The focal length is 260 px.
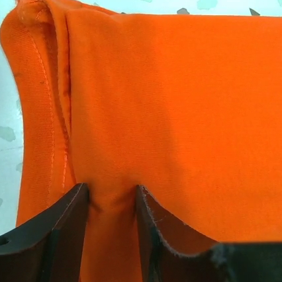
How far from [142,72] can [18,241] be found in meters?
0.108

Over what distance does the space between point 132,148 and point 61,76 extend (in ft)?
0.184

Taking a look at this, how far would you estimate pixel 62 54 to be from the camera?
0.139m

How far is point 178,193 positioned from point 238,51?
93 mm

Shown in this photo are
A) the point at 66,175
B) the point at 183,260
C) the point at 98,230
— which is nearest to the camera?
the point at 183,260

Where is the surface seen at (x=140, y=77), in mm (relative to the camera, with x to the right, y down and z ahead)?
(0, -36, 145)

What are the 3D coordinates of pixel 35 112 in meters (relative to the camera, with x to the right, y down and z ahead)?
(-0.065, -0.017, 0.156)

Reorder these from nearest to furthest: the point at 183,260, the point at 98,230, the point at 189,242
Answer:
1. the point at 183,260
2. the point at 189,242
3. the point at 98,230

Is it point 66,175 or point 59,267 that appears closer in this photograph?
point 59,267

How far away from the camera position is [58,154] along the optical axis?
15.6 centimetres

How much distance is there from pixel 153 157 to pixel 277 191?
0.250ft

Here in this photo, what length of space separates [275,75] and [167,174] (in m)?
0.091

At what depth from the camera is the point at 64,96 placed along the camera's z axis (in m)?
0.142

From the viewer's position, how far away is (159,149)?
0.144m

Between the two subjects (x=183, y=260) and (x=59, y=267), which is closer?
(x=183, y=260)

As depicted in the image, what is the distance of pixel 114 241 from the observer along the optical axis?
0.137 metres

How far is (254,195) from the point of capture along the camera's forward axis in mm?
151

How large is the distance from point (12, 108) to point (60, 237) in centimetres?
11.1

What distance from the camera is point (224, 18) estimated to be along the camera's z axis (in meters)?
0.161

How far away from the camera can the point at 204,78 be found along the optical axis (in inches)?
6.07

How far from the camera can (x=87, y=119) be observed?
13.5 centimetres

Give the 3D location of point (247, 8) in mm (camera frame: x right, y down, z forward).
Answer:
(81, -101, 202)

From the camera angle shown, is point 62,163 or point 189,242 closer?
point 189,242
